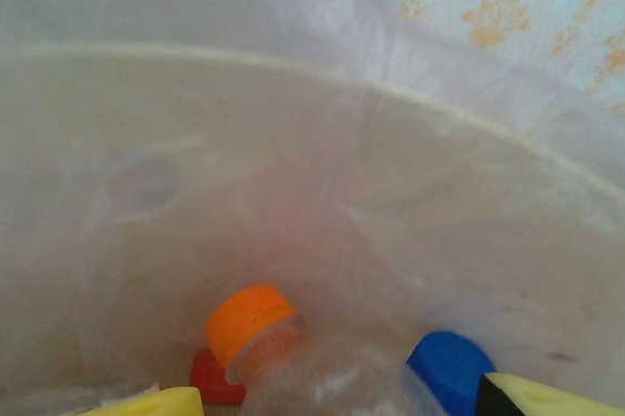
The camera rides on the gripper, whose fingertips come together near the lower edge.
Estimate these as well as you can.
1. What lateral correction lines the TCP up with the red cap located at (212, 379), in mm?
57 mm to the left.
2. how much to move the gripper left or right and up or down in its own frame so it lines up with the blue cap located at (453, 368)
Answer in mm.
39 mm to the right, then 31 mm down.
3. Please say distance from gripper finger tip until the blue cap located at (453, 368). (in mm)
Approx. 66 mm.
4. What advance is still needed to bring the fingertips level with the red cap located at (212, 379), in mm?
Approx. 77 mm.
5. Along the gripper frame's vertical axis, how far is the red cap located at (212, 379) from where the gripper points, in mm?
71 mm down.
